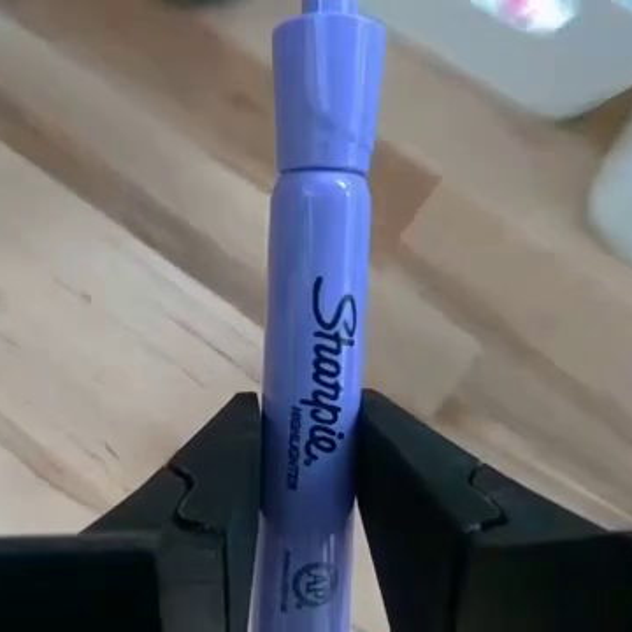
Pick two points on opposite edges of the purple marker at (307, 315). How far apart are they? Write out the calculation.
Physical size ≈ 1.5 cm
Opposite edges: (267, 314), (363, 318)
Size in pixels = √((363 - 267)² + (318 - 314)²) = 96 px
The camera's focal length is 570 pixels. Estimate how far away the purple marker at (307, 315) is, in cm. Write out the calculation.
Depth = focal length × physical size / size in pixels = 570 × 1.5 / 96 = 8.9 cm
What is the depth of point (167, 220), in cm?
22.7
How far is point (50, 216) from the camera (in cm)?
23.0
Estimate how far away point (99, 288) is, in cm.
22.7
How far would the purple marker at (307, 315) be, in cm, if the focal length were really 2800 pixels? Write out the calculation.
Depth = focal length × physical size / size in pixels = 2800 × 1.5 / 96 = 43.8 cm
